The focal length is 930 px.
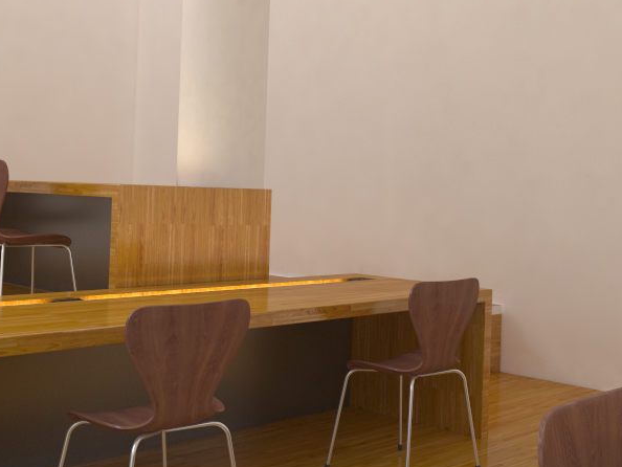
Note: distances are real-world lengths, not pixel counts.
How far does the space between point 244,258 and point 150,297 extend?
764 mm

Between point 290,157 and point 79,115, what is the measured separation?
6.55ft

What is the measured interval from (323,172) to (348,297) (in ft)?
9.67

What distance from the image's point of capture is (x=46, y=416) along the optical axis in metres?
3.23

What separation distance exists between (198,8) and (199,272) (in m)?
1.38

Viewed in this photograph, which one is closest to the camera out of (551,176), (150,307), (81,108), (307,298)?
(150,307)

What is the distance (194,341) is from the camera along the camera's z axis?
7.76 ft

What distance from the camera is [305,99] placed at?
20.8ft

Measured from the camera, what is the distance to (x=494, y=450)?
364cm

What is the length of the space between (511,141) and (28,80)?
12.6 feet

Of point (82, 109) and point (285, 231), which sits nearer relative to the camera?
point (285, 231)

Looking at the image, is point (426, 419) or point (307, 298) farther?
point (426, 419)

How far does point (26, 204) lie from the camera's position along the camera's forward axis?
17.7 ft

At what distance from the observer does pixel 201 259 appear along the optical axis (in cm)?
373

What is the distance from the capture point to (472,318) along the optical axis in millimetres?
3823

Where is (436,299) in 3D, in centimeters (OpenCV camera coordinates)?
(42, 22, 313)

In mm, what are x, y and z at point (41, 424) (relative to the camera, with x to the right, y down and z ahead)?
(-910, 643, 3217)

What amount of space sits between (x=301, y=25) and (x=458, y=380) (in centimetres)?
329

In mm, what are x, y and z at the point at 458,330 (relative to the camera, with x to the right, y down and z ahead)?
(515, 337, 3262)

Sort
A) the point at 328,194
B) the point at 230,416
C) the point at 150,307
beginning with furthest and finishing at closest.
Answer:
the point at 328,194 → the point at 230,416 → the point at 150,307

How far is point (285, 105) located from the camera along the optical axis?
21.3 feet

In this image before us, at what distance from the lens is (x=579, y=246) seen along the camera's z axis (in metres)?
4.89

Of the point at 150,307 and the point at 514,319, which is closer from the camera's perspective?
the point at 150,307
